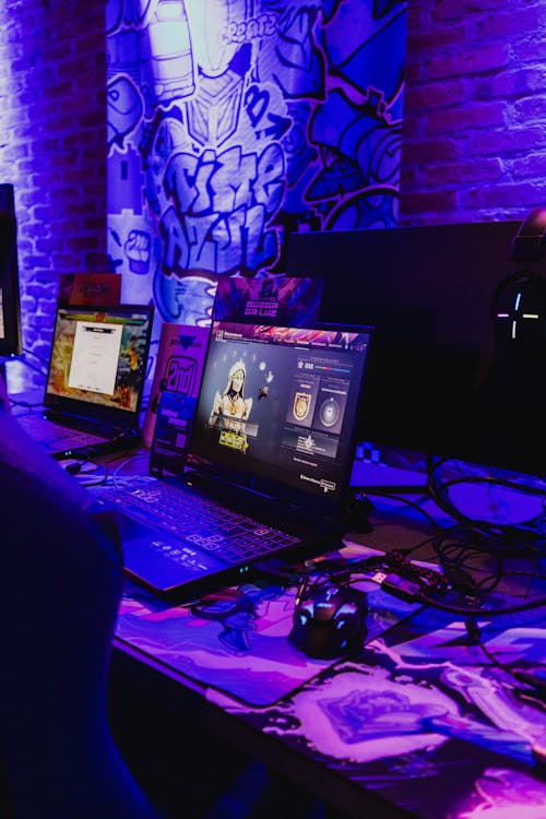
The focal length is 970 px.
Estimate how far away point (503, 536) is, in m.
1.436
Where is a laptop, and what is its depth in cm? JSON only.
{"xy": [249, 461], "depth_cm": 150.2}
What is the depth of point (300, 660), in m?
1.100
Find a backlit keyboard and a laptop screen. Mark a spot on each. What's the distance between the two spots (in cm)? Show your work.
Backlit keyboard: pixel (197, 520), depth ≈ 139.6 cm
Laptop screen: pixel (283, 404), depth ≈ 146.2 cm
Gap in the image plane ≈ 20.9 cm
Depth gap = 146.2 - 139.6 = 6.6 cm
Straight-line distance = sqrt(gap in the image plane^2 + depth gap^2) = sqrt(20.9^2 + 6.6^2) = 21.9 cm
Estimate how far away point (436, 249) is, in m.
1.438
